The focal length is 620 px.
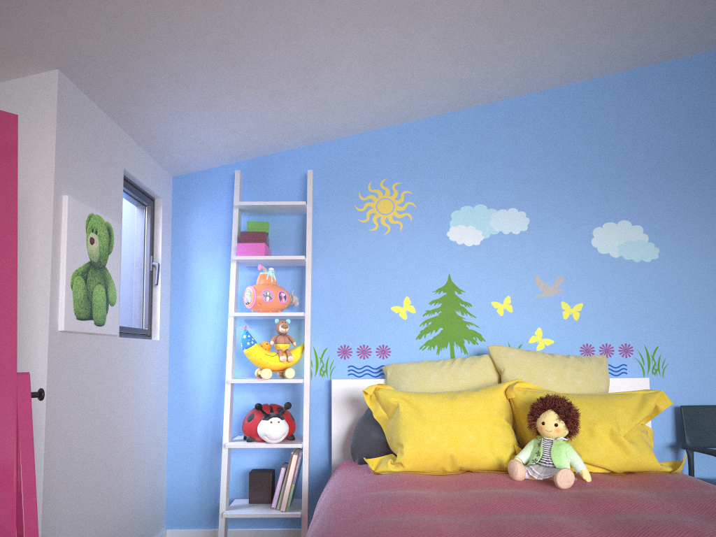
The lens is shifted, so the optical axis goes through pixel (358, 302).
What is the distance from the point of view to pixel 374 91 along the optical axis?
274cm

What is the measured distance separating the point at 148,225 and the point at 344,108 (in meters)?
1.08

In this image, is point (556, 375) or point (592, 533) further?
point (556, 375)

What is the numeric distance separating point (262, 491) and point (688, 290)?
232 centimetres

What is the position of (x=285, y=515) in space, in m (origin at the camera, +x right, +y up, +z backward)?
(-0.31, -0.92, -2.67)

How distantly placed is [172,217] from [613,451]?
231 cm

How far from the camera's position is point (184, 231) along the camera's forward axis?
10.4 ft

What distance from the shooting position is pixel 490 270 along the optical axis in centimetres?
314

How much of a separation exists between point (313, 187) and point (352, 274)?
1.59ft

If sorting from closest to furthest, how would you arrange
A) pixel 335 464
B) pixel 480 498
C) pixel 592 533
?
pixel 592 533
pixel 480 498
pixel 335 464

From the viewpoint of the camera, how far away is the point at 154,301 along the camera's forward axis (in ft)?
9.79

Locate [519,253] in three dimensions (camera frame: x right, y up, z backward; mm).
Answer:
(823, 250, -3149)

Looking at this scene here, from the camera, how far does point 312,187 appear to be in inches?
122

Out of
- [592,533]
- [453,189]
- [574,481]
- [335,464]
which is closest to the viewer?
[592,533]

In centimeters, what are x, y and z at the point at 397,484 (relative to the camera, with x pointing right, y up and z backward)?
(14, -65, -221)

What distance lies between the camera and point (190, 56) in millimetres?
2099

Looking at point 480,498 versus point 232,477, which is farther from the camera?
point 232,477

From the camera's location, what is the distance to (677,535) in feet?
5.07

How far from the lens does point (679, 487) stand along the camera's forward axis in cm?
215

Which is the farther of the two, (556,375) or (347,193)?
(347,193)

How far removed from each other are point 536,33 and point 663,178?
1.14 metres

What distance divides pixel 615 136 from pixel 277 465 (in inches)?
94.5

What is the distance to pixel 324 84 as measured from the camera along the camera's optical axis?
100 inches
